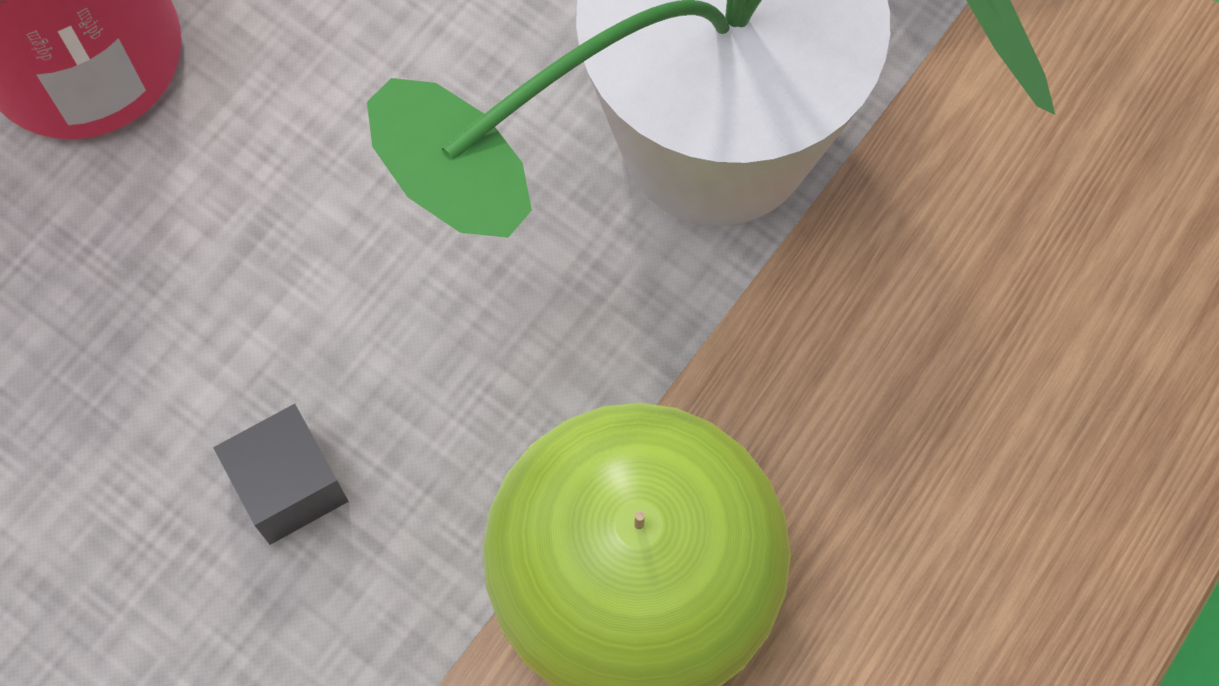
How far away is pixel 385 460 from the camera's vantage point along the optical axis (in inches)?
22.16

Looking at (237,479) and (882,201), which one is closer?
(237,479)

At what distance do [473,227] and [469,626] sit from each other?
163 millimetres

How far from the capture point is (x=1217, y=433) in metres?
0.57

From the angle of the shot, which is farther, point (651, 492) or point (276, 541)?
point (276, 541)

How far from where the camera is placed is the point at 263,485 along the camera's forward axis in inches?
21.00

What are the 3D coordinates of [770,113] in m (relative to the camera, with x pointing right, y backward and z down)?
(0.044, -0.513, -0.063)

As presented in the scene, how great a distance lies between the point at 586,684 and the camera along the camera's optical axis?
490mm

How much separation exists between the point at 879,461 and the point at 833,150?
102 mm

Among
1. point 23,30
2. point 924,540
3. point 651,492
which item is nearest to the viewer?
point 651,492

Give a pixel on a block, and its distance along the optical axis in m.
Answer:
[280,474], 0.534 m

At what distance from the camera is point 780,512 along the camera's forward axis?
1.656 feet

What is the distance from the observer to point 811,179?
1.943 feet

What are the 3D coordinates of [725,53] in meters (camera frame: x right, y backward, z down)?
(0.032, -0.519, -0.080)

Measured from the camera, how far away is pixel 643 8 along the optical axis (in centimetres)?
52.3

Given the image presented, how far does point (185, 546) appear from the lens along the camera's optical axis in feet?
1.82

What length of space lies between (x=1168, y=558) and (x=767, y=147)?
0.17m

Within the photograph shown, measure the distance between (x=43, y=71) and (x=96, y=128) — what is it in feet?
0.14
